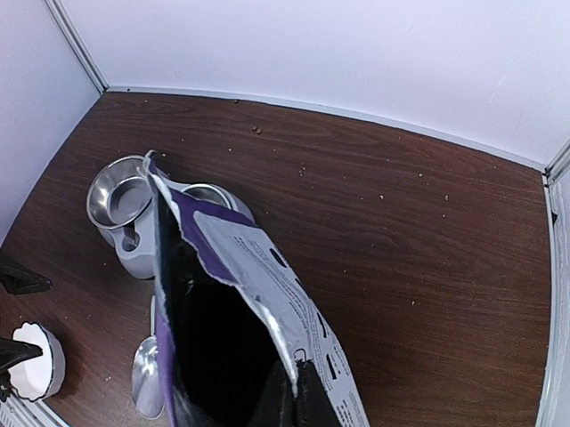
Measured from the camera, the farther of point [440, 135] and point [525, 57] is point [440, 135].
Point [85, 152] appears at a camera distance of 59.5 cm.
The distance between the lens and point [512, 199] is 43.7 cm.
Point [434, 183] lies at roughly 46.7 cm from the camera.
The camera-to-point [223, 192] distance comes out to 43.0 cm.
